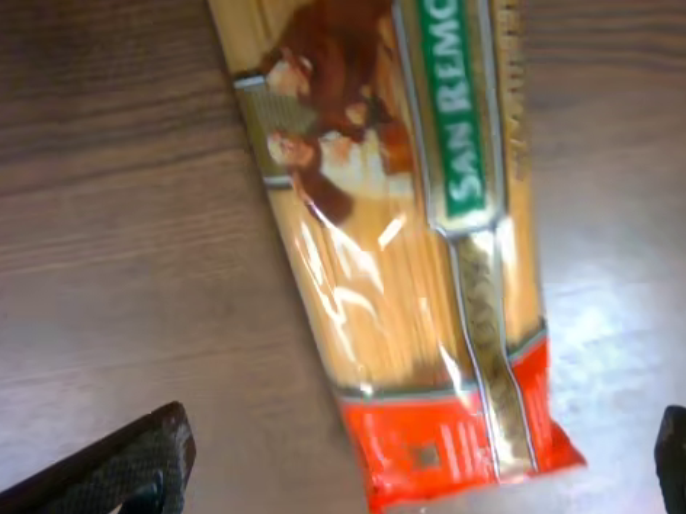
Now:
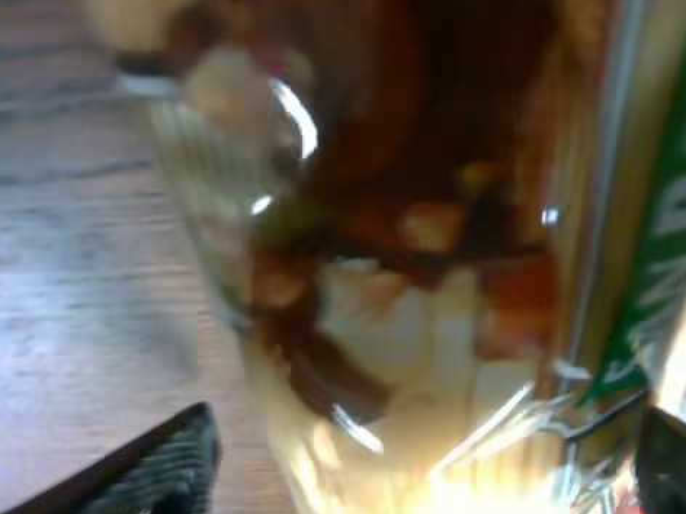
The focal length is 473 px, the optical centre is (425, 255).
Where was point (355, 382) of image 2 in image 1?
[340, 206]
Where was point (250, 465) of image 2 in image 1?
[284, 360]
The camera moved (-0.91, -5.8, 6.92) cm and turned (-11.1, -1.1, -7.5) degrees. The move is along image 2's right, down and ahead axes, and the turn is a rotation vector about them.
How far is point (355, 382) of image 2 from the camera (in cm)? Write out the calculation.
Same point in image 1: (340, 206)
Lens distortion: small
Without the rotation = (340, 206) rotated by (11.1, 1.1, 7.5) degrees = (360, 100)
Disparity in y = 100 - 382 = -282 px
Pixels from centre = 100 - 255 = -155 px
Depth = (focal length · move down - pixels from centre · move ahead) / disparity = (473 · (-5.8) - (-155) · 6.92) / (-282) = (-2743.4 - (-1072.6)) / (-282) = -1670.8 / (-282) = 5.9 cm
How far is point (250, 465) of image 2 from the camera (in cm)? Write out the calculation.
Same point in image 1: (284, 360)
Lens distortion: small
Without the rotation = (284, 360) rotated by (11.1, 1.1, 7.5) degrees = (290, 249)
Disparity in y = 249 - 465 = -216 px
Pixels from centre = 249 - 255 = -6 px
Depth = (focal length · move down - pixels from centre · move ahead) / disparity = (473 · (-5.8) - (-6) · 6.92) / (-216) = (-2743.4 - (-41.52)) / (-216) = -2701.88 / (-216) = 12.5 cm
